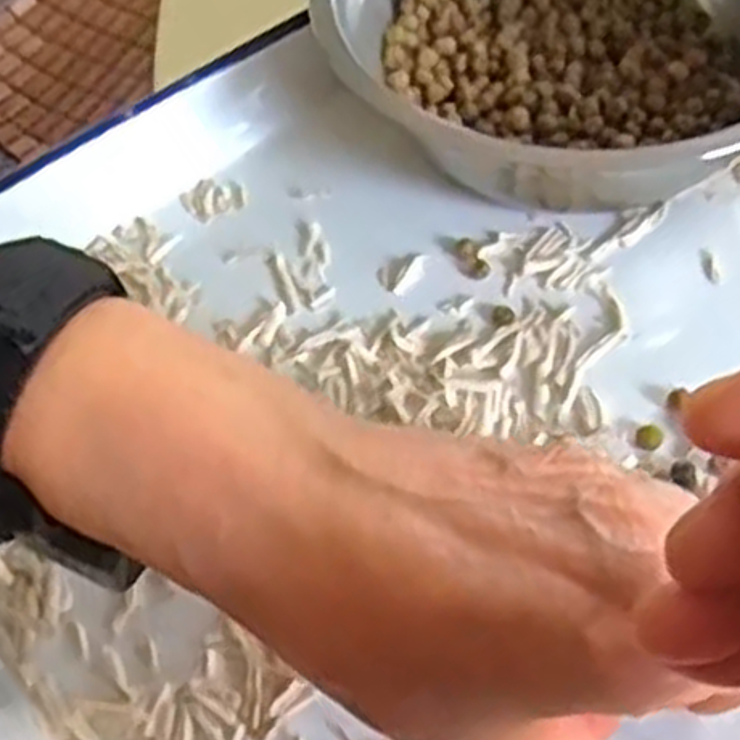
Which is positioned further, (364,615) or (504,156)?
(504,156)

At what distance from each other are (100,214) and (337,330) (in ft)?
0.32

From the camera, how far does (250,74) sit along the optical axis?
40.9cm

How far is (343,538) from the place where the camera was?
220 millimetres

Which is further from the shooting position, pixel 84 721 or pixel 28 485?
pixel 84 721

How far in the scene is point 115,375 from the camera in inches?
8.94

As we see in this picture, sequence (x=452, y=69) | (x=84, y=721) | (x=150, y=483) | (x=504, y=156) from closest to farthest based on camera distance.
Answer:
(x=150, y=483) → (x=84, y=721) → (x=504, y=156) → (x=452, y=69)

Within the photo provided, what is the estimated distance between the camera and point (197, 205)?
1.335 ft

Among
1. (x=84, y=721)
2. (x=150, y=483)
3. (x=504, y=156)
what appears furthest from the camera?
(x=504, y=156)

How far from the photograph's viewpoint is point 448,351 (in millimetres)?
358

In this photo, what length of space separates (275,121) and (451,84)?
6.5 cm

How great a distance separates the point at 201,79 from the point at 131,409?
0.685 feet

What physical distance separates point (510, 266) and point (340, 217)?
0.06m

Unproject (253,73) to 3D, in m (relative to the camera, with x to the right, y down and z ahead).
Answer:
(-0.042, -0.105, 0.409)

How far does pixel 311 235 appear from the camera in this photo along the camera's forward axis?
390 millimetres

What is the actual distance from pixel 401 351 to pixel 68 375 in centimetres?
15.1

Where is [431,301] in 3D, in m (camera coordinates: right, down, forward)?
(0.020, -0.022, 0.371)

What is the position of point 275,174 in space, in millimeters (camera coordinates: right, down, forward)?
(-34, -71, 416)

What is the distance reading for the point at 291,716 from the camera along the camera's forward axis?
0.30m

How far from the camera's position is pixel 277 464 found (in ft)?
0.74

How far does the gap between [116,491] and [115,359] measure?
0.091 ft

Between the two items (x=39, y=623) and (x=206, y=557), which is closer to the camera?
(x=206, y=557)

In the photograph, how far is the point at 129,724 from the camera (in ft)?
0.99
